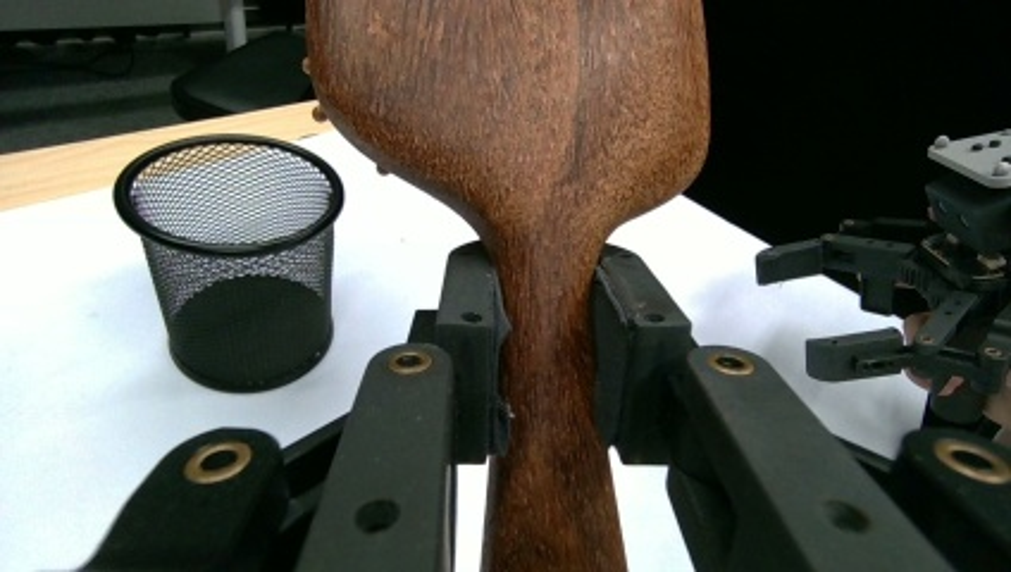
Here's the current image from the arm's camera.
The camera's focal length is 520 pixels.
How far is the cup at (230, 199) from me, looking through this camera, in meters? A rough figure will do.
I'd say 0.26m.

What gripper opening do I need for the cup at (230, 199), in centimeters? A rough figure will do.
8cm, roughly.

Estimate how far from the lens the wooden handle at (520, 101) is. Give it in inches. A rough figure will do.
The depth is 4in.

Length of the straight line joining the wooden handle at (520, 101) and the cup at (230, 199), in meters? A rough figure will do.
Estimated: 0.22m.

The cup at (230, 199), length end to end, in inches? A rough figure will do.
Roughly 5in at its longest.

